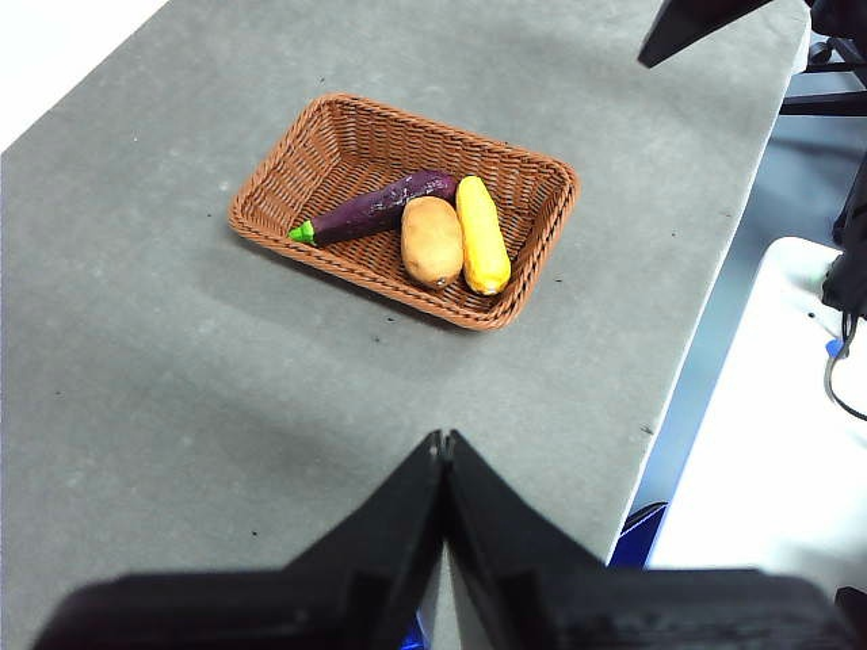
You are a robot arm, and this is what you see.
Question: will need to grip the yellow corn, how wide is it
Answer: I'd say 3.4cm.

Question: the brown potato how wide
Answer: 5.4cm, roughly.

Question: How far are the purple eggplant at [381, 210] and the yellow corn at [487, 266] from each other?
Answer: Close to 12.0cm.

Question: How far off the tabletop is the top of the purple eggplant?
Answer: Its top is 5.3cm up.

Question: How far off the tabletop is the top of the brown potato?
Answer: It reaches 6.5cm.

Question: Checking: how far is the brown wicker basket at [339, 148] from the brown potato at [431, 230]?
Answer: I'd say 19.3cm.

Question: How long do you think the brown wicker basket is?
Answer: It's 28.4cm long.

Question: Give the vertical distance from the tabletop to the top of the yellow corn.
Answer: It reaches 5.3cm.

